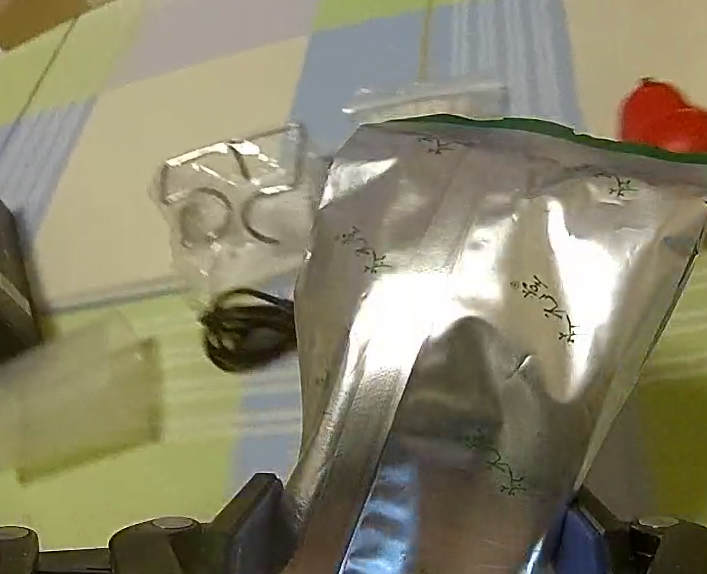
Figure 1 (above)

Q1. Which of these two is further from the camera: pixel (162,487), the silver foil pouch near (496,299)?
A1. pixel (162,487)

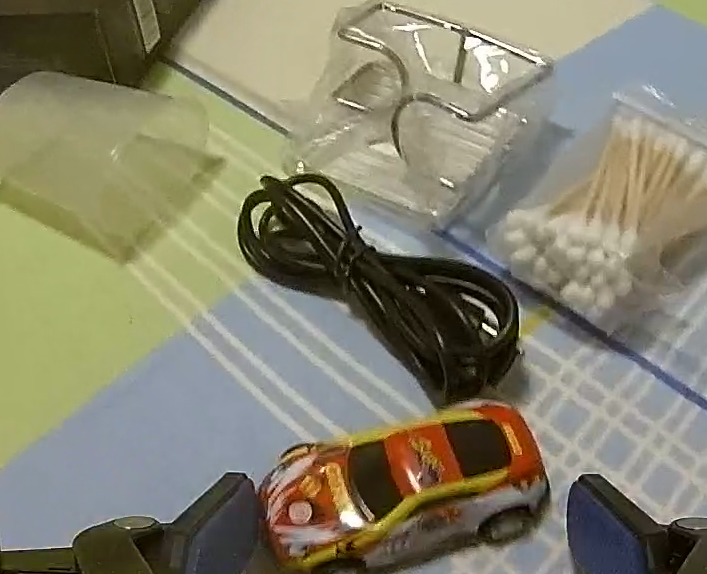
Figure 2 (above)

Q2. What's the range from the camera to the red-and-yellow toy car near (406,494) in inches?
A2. about 5.9 in

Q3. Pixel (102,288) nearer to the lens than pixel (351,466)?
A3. no

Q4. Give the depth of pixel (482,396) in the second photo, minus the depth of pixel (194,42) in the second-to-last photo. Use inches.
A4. -10.7 in

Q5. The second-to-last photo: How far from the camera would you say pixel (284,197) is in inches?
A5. about 12.4 in

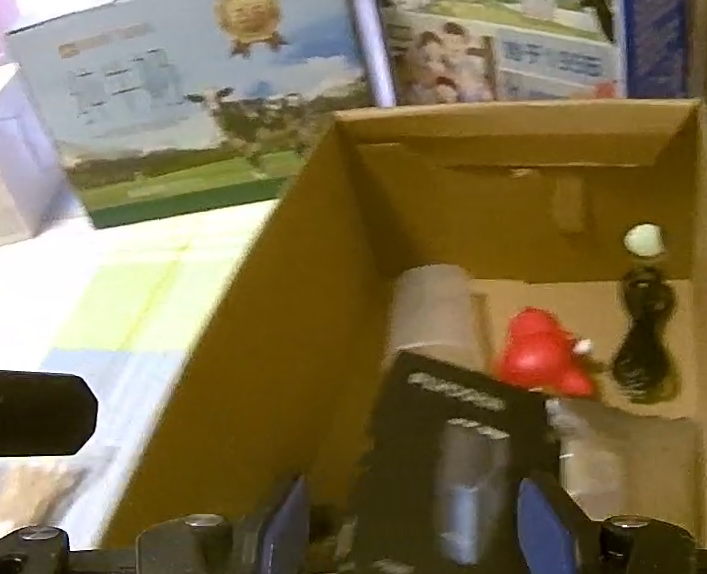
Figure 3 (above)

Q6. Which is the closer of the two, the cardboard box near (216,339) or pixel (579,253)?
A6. the cardboard box near (216,339)

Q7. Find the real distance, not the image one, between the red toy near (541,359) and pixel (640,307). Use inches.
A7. about 3.5 in

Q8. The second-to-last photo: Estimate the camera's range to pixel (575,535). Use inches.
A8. about 4.9 in

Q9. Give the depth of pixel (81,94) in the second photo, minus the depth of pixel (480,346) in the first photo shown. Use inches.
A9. 4.5 in

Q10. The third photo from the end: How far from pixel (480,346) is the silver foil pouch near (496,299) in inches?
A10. about 0.3 in

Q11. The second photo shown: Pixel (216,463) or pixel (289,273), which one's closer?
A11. pixel (216,463)

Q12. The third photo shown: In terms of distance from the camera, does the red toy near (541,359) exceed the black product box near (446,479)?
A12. yes

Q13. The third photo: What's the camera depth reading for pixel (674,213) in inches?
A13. about 16.1 in

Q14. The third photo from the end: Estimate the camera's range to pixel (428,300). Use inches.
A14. about 5.0 in

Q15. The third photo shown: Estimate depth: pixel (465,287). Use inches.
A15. about 17.7 in

